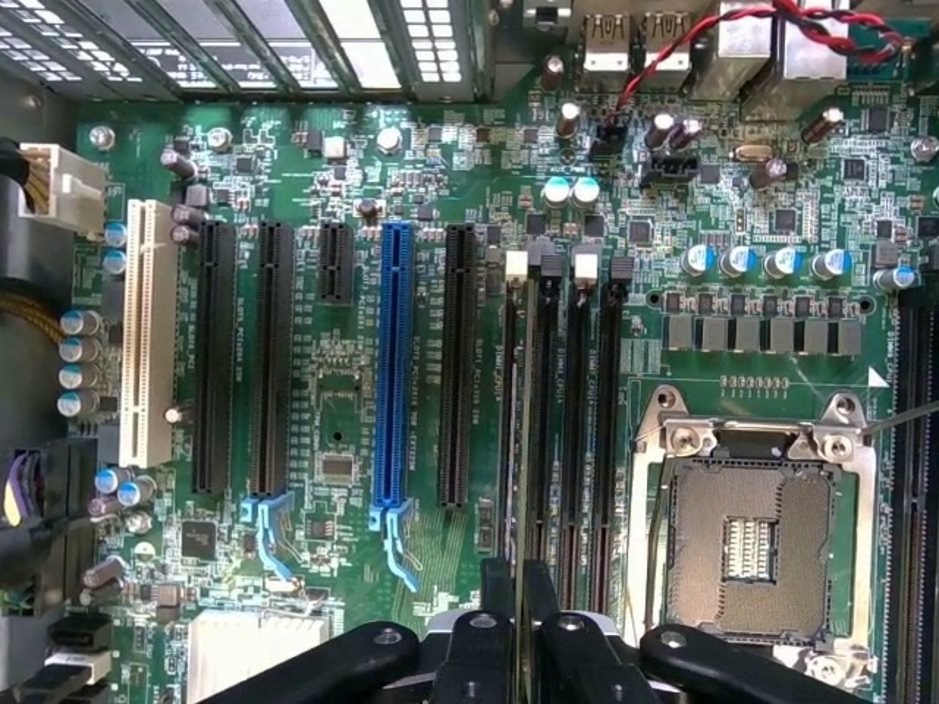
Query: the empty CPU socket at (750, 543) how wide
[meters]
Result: Probably around 0.049 m.
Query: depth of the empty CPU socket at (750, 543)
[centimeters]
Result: Depth: 18.4 cm.
